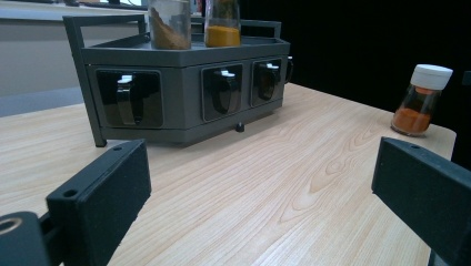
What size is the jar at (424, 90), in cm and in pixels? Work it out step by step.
Actual size ≈ 13.1 cm
Edges: (405, 135), (435, 65)
Apparent size = √((435 − 405)² + (135 − 65)²) = 76 px
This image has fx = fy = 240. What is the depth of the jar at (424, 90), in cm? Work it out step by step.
Distance = focal length × actual size ÷ apparent size = 240 × 13.1 ÷ 76 = 41.4 cm
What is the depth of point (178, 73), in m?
0.30
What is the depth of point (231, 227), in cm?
23.9
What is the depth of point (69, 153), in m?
0.34
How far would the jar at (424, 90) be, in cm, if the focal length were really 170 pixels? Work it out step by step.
Distance = focal length × actual size ÷ apparent size = 170 × 13.1 ÷ 76 = 29.3 cm
